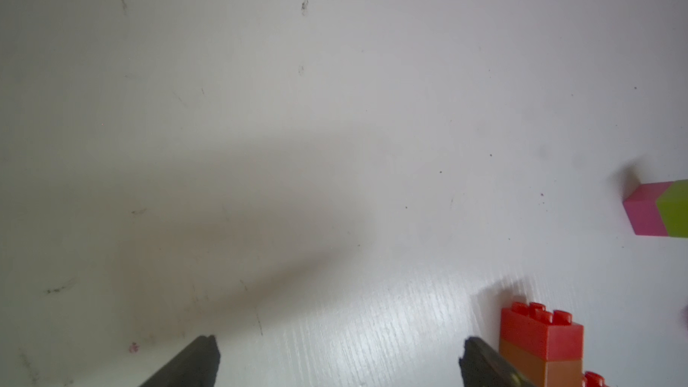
If a printed copy of the photo were rotated by 180 degrees twice, where would the lime-on-pink brick @ [638, 211] be, right or left?
Answer: right
Would the lime-on-pink brick @ [638, 211] sit on the right once the photo is rotated through 180 degrees?
Answer: no
